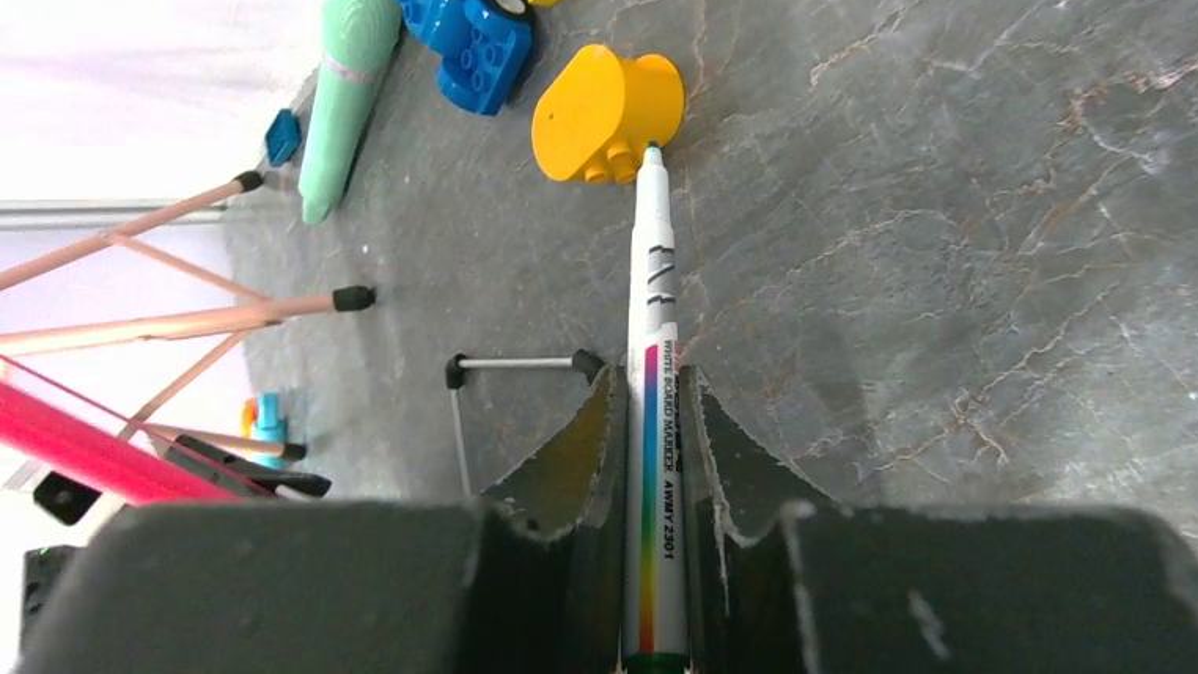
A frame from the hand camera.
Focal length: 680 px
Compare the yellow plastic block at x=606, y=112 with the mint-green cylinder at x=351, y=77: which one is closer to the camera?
yellow plastic block

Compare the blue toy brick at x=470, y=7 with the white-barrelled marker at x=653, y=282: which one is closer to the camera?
white-barrelled marker

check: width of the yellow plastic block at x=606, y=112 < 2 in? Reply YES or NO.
NO

